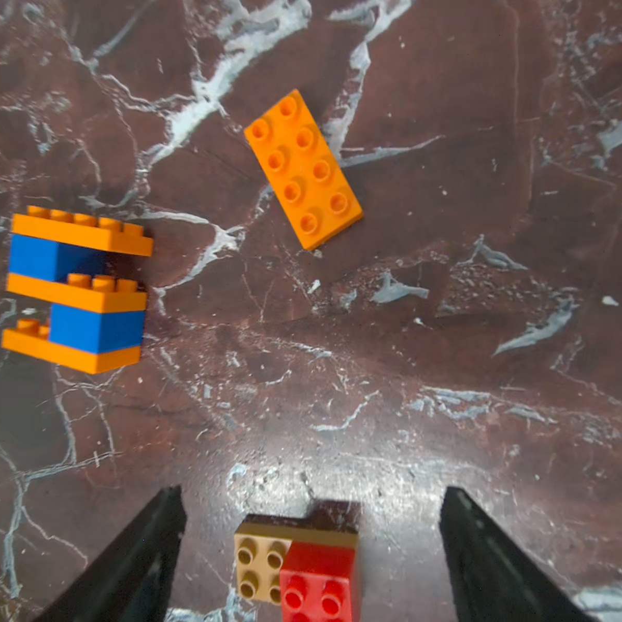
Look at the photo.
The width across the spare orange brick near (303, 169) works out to 0.03 metres.
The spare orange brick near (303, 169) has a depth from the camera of 0.17 metres.
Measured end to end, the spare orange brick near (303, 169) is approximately 0.07 metres.
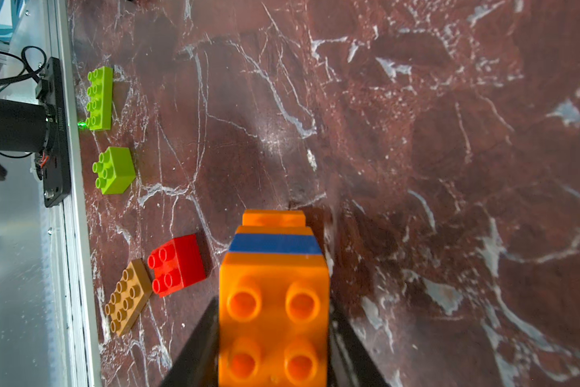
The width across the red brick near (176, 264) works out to 0.04 metres.
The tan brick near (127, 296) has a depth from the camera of 0.24 metres.
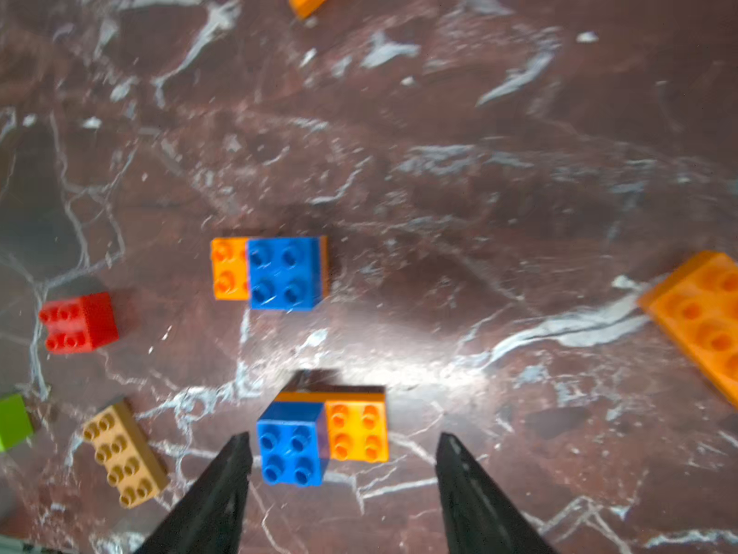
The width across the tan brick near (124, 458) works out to 0.03 metres.
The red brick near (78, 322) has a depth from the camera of 0.19 metres.
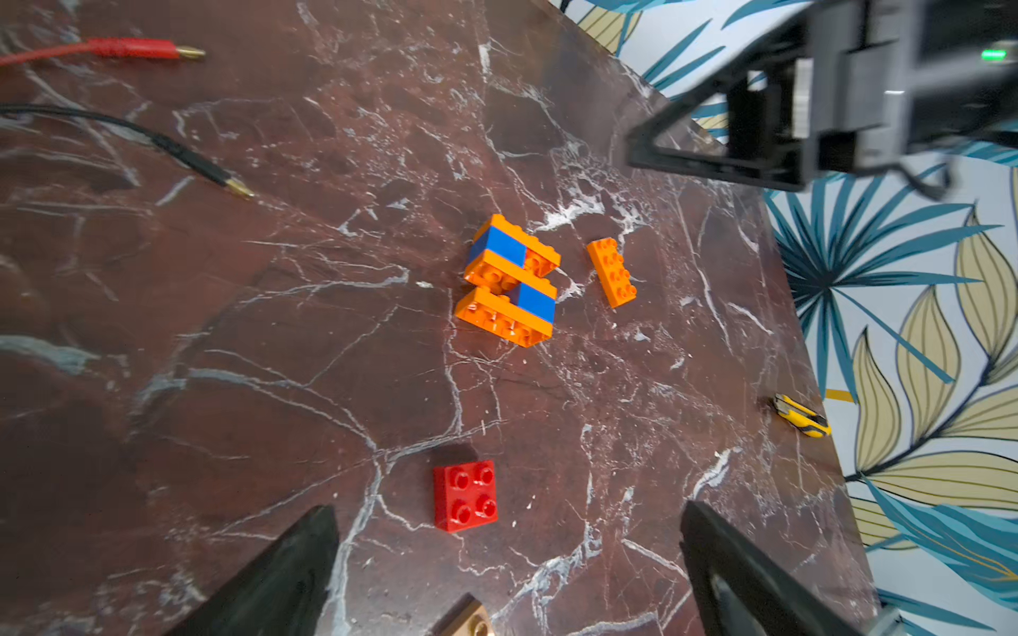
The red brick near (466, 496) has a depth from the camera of 0.20 metres.
